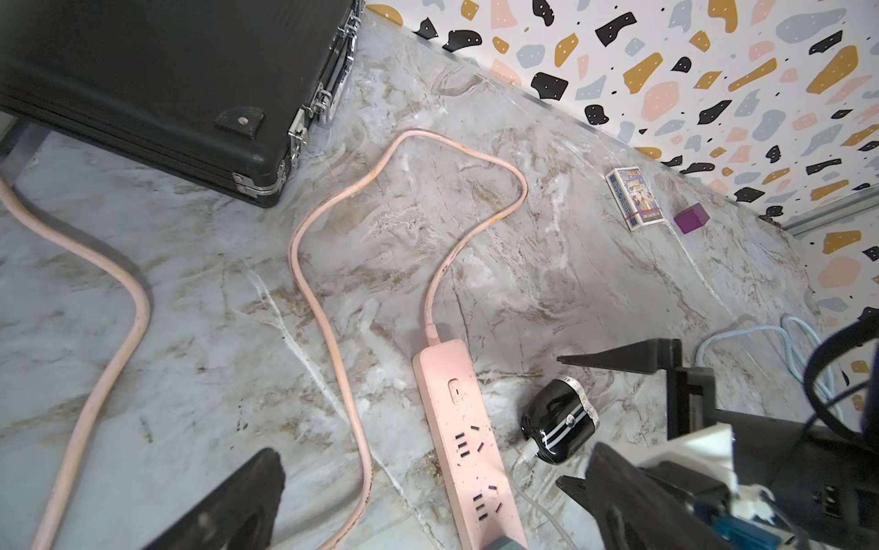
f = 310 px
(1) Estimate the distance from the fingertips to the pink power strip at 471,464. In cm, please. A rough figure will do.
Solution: 16 cm
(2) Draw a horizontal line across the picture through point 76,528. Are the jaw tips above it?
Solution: yes
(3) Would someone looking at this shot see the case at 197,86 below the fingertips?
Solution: no
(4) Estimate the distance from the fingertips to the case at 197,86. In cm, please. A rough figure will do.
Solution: 27 cm
